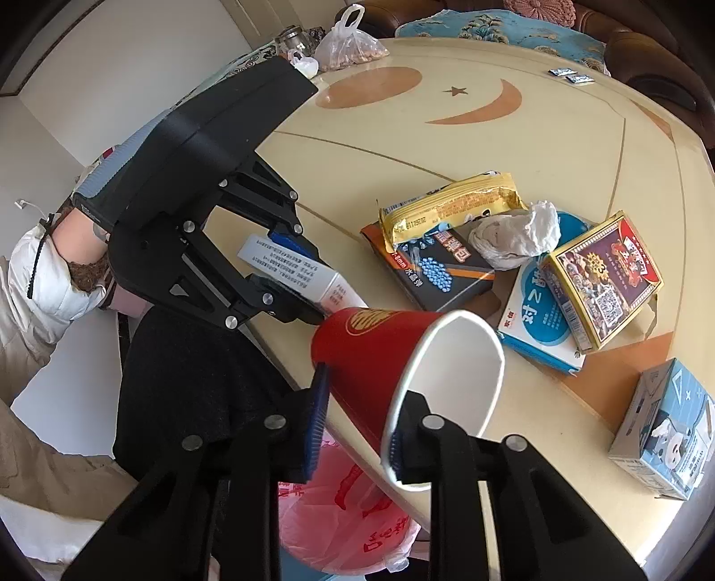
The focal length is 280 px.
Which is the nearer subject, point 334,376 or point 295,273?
point 334,376

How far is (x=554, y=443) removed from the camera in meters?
0.12

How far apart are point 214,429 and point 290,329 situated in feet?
0.70

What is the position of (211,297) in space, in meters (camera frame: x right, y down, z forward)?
(-0.073, -0.002, 0.127)

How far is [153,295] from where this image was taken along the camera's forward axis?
103 millimetres

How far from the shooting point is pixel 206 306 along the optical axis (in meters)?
0.13

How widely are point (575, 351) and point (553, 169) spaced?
0.597 ft

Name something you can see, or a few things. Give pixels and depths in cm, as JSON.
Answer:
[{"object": "pink bag", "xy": [357, 527], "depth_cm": 39.7}, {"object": "red cup", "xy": [380, 357], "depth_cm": 9.2}, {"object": "counter", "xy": [402, 156], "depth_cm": 25.5}]

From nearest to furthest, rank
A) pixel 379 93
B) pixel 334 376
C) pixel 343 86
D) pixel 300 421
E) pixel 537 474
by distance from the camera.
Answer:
pixel 537 474 → pixel 300 421 → pixel 334 376 → pixel 379 93 → pixel 343 86

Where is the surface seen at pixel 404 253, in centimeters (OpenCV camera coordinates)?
(3.2, -3.1, 17.2)

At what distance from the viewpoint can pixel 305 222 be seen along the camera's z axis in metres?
0.26

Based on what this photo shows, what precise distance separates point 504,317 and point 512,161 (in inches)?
6.75

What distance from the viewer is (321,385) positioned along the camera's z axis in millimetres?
100

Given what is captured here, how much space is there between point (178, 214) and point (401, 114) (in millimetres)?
308

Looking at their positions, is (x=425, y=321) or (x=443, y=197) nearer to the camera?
(x=425, y=321)

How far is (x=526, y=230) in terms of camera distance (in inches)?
4.64

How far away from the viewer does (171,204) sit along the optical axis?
74 millimetres

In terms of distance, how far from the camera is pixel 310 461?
67mm
